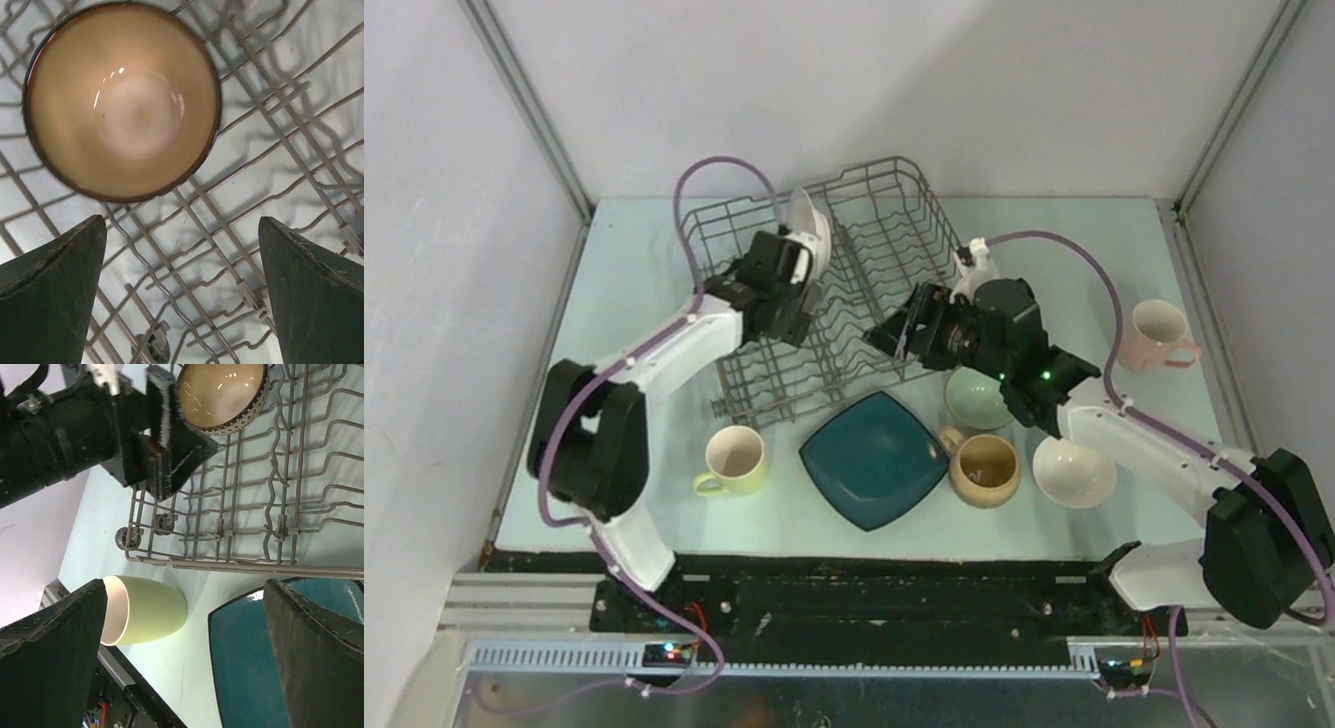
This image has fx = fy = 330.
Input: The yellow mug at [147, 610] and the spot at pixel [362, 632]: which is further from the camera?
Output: yellow mug at [147, 610]
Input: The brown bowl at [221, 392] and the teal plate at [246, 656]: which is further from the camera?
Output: brown bowl
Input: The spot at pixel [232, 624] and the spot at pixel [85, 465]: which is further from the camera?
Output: spot at pixel [232, 624]
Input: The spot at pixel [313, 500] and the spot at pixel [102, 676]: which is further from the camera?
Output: spot at pixel [102, 676]
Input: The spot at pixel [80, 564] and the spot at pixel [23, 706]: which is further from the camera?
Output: spot at pixel [80, 564]
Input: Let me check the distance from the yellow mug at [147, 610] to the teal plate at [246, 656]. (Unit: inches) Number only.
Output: 4.7
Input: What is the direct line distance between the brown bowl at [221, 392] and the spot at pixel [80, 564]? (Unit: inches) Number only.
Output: 16.9
